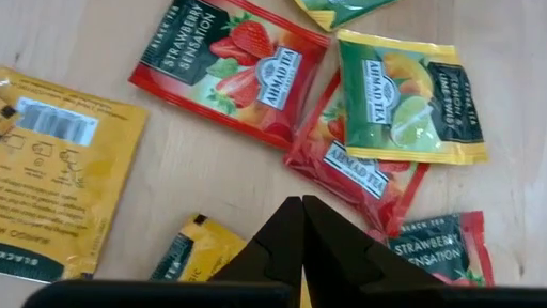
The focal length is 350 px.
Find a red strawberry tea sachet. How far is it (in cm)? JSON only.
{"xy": [230, 62], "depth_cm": 15.5}
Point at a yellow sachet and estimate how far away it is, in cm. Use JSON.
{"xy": [16, 222], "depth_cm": 12.7}
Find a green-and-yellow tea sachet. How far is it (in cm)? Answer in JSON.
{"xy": [412, 123], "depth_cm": 16.5}
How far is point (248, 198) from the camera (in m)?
0.151
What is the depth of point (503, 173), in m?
0.184
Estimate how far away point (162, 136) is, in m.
0.148
